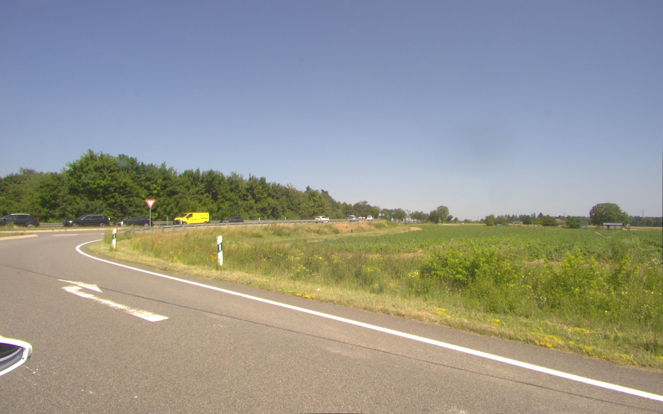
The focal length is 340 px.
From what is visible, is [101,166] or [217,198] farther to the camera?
[217,198]

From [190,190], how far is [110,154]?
530 inches

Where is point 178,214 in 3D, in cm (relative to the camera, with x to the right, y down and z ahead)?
(-2500, 13, 5521)

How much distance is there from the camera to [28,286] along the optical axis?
7.16 m

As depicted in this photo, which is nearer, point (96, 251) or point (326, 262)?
point (326, 262)

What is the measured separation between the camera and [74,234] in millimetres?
27316

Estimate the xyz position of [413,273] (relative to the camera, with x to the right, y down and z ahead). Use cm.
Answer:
(205, 146, 854)

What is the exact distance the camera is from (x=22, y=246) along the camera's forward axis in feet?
56.2

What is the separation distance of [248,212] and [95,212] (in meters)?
28.1

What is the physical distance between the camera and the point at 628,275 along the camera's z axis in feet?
23.2

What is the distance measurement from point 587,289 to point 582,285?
1.09m

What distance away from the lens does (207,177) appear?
218 feet

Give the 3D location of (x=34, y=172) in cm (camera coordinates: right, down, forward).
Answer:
(-5550, -737, 6324)

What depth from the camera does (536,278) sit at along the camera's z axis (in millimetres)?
8159

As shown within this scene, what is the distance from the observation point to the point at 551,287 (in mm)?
7783

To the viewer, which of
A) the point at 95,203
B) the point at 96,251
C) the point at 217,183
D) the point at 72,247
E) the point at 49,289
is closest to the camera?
the point at 49,289

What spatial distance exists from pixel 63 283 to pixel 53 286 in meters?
0.36

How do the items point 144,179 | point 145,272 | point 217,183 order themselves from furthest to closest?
point 217,183, point 144,179, point 145,272

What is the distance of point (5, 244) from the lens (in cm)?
1785

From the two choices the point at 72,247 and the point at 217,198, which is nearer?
the point at 72,247

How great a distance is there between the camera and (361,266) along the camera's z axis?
33.1 ft

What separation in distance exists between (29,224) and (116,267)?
3630 centimetres

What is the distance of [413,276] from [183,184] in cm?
5973
